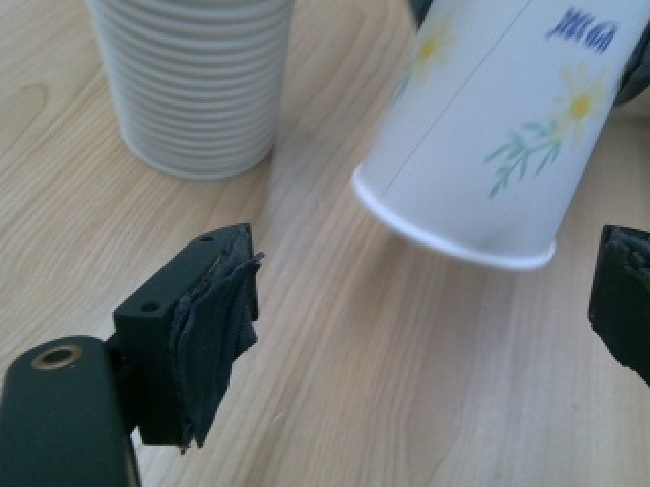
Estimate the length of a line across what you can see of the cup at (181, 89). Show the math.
Actual span ≈ 6.6 cm
Edges: (110, 89), (281, 89)
Span in the image = 281 - 110 = 171 px
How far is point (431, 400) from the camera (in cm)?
18.0
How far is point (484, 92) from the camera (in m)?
0.104
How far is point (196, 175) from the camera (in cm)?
20.1
